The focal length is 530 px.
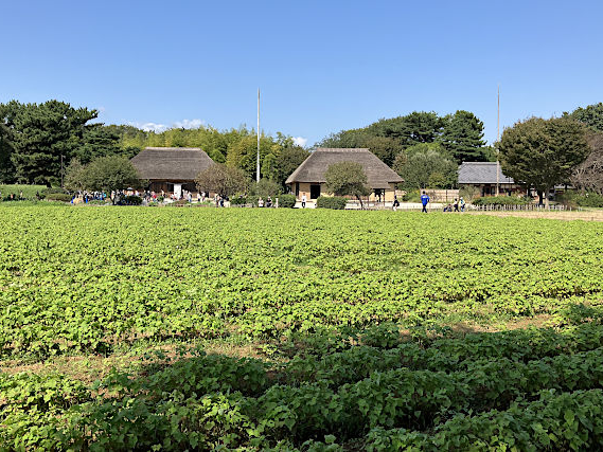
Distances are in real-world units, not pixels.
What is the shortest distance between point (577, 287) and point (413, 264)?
3.74 m

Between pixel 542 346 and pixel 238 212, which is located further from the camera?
pixel 238 212

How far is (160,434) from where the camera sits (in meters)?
4.19

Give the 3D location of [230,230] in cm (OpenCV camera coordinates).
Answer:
(-261, 16, 1941)

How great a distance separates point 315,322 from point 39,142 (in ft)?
187

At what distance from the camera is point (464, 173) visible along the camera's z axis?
61276 millimetres

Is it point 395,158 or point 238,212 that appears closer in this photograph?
point 238,212

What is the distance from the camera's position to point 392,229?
810 inches

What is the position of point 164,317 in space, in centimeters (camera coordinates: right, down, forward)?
(-193, 128, 744)

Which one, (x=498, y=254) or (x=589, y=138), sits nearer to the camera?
(x=498, y=254)

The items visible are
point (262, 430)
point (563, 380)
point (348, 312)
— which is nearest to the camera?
point (262, 430)

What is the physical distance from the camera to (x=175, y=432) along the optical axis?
13.0 ft

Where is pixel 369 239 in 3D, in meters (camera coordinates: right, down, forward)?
(2.19, 0.44, 17.17)

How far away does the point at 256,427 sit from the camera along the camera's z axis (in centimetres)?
452

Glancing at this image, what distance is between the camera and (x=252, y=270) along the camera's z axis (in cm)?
1133

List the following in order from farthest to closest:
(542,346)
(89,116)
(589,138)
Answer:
(89,116) → (589,138) → (542,346)

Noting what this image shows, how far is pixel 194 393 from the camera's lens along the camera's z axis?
4.67 meters

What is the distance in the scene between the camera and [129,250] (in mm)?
14094

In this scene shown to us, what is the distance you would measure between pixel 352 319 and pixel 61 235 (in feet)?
41.4

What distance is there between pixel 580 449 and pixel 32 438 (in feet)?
13.8

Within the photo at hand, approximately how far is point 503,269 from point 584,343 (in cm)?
542

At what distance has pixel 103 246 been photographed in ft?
48.4

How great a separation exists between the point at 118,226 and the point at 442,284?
14652 mm
